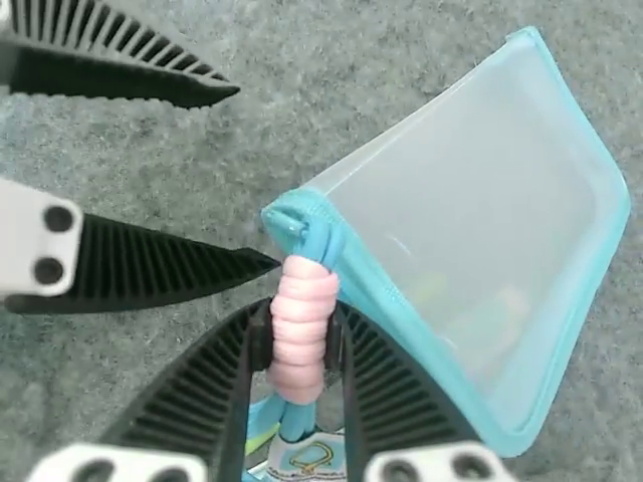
camera-nearest of pixel 318,218 and the pouch at 472,252: Pixel 318,218
farther one between pixel 177,153 and pixel 186,257: Pixel 177,153
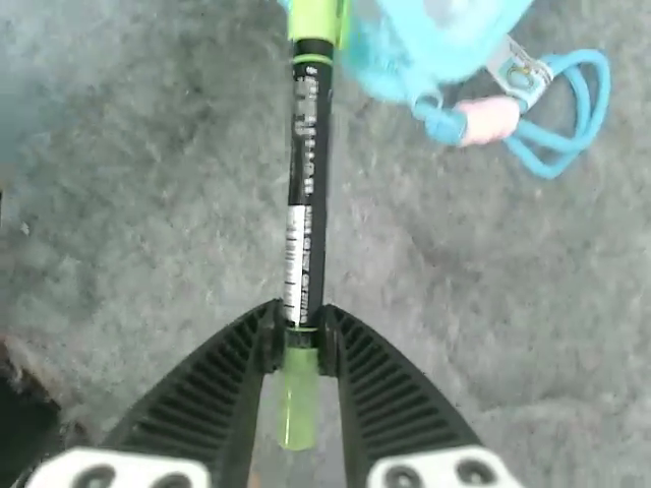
camera-nearest of the green-and-black pen at 306,203 and the pink bead at 478,121: The green-and-black pen
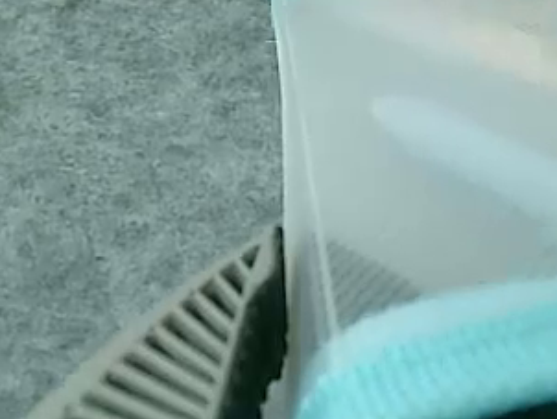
camera-nearest of the pale blue pen at 521,178 and pixel 242,333: Pixel 242,333
